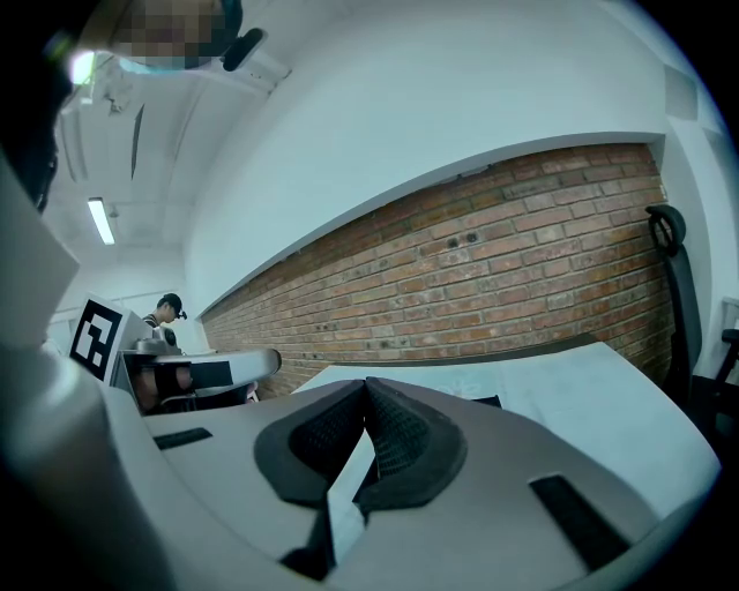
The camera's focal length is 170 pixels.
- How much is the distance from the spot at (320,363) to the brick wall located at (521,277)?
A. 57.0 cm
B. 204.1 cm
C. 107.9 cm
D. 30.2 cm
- C
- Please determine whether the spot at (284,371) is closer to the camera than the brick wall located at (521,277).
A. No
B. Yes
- A
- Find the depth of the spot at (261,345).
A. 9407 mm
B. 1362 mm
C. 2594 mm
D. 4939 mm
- B
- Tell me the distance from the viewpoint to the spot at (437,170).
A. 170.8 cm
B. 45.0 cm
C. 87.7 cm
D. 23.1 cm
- B
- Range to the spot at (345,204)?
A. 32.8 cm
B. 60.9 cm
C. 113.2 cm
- B
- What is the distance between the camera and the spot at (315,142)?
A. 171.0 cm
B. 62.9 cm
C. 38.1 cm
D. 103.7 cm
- B
